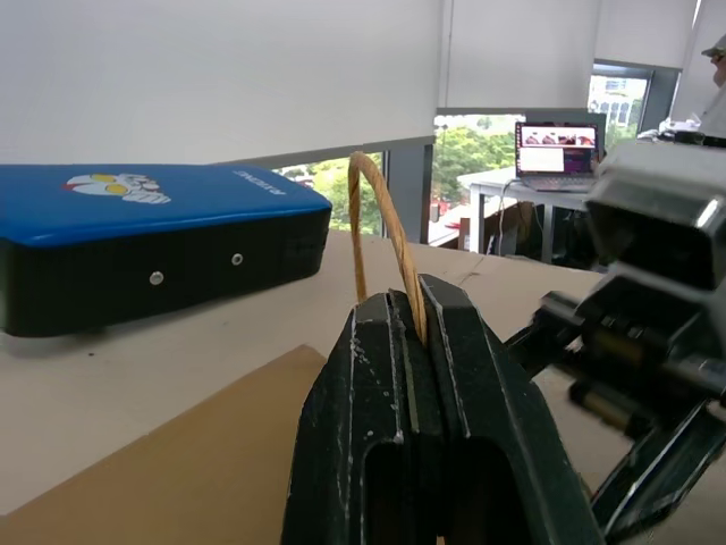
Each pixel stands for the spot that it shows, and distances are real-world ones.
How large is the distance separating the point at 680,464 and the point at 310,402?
0.122m

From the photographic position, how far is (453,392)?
60 millimetres

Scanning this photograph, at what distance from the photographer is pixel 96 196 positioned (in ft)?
1.333

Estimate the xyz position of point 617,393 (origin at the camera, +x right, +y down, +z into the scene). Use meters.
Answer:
(0.093, 0.045, 0.165)

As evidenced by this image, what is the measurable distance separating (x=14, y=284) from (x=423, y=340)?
1.282 feet

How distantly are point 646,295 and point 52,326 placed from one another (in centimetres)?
41.9

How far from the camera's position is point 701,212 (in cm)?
12.6

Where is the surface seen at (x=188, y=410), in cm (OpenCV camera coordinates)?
(-12.8, 9.9, 31.8)

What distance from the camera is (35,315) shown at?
357 mm

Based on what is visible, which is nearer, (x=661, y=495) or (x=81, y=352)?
(x=661, y=495)

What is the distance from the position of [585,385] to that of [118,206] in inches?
15.63

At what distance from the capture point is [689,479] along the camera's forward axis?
0.413ft

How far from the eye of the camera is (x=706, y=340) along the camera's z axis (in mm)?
153

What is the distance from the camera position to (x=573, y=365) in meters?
0.172

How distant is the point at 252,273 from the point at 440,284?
0.436m

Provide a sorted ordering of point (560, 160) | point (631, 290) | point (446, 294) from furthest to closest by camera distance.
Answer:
1. point (560, 160)
2. point (631, 290)
3. point (446, 294)

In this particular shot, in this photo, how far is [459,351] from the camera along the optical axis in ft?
0.216

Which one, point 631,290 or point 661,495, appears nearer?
point 661,495

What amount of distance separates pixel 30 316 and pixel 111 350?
0.227 feet

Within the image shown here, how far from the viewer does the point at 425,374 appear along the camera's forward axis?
0.067 metres

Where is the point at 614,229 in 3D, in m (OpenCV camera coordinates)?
(0.087, -0.015, 0.156)

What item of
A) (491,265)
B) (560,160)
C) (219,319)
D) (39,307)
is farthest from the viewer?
(560,160)

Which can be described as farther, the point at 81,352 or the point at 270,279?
the point at 270,279
